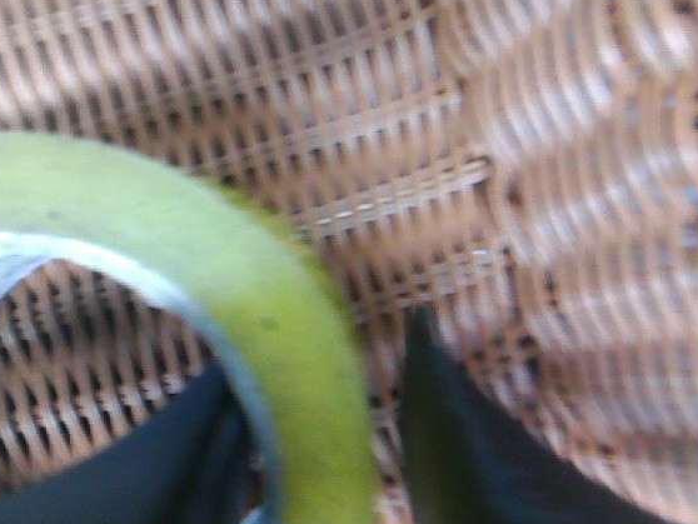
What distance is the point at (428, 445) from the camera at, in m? 0.105 m
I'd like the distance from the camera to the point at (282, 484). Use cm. 9.7 cm
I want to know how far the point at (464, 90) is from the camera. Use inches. 5.6 in
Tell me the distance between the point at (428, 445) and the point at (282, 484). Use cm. 2.5 cm
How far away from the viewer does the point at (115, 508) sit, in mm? 65 mm
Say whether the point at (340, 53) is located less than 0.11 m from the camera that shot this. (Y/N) N
